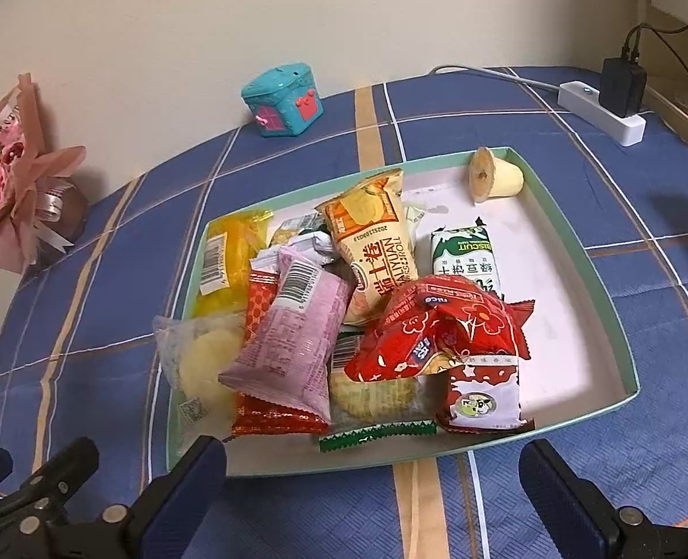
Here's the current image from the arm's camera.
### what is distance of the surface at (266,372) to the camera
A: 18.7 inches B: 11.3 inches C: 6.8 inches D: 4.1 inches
C

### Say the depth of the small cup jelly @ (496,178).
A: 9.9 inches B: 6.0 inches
A

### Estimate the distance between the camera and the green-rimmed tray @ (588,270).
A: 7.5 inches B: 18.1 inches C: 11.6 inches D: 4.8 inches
A

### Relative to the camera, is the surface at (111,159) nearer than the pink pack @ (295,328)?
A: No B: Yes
A

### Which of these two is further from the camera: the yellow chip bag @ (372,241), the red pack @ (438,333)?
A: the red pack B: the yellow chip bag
B

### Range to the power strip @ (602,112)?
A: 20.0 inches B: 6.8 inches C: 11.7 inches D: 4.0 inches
C

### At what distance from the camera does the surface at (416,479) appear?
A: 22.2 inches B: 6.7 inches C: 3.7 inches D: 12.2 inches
B

